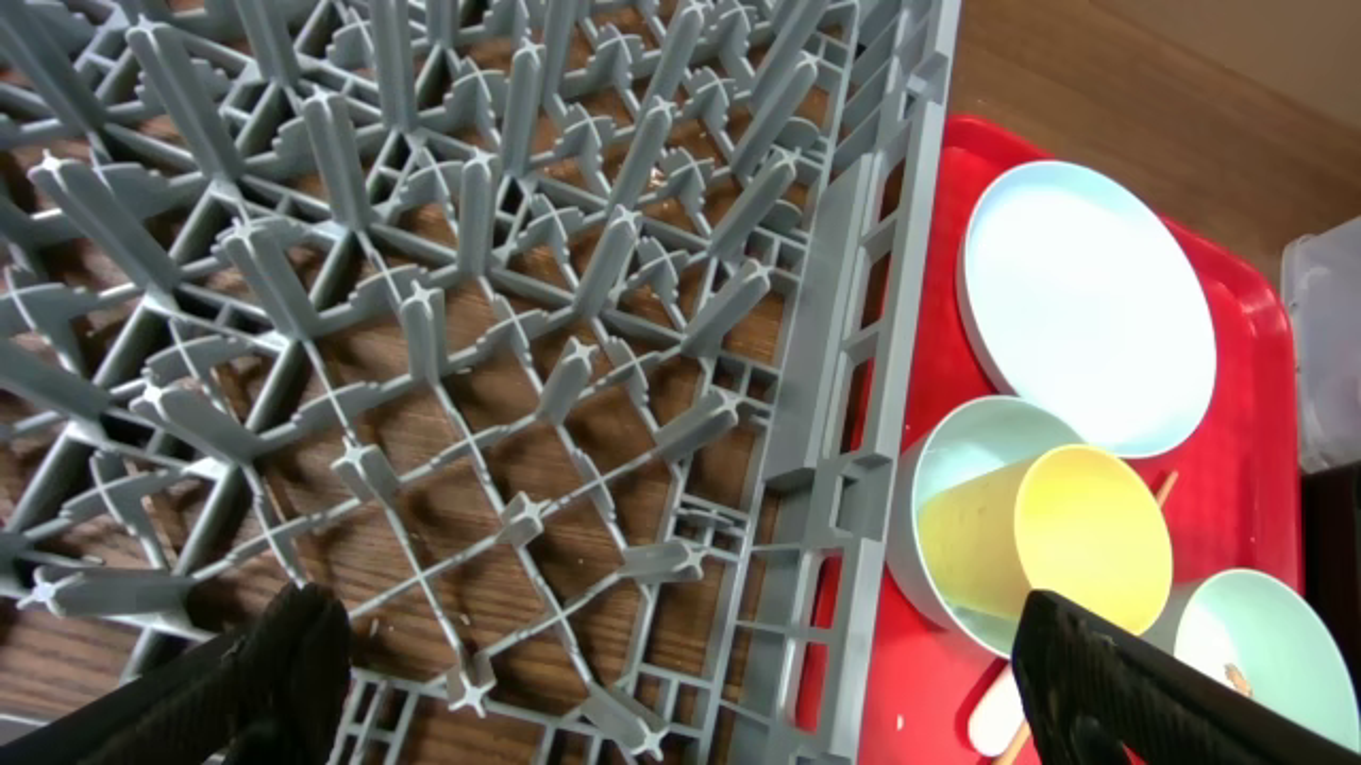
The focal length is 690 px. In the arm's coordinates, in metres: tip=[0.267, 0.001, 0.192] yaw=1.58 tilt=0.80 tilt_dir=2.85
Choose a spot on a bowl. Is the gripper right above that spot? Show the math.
Bowl: at (1085, 309)
Spot straight below the gripper: (533, 608)
Offset right in the picture ≈ 0.318 m
Offset up in the picture ≈ 0.173 m
Picture right, in the arm's axes = (cos(yaw), sin(yaw)) = (cos(1.58), sin(1.58)) = (-0.009, 1.000)
Picture up, in the arm's axes = (-sin(yaw), cos(yaw)) = (-1.000, -0.009)
Move = offset right × picture right + offset up × picture up = 0.318 × (-0.009, 1.000) + 0.173 × (-1.000, -0.009) = (-0.176, 0.316) m
New position = tip + move = (0.267, 0.001) + (-0.176, 0.316) = (0.091, 0.317) m
Length of the move = √((-0.176)² + 0.316²) = 0.362 m
Lined up (within 0.02 m)? 0.362 ≥ 0.02, so no
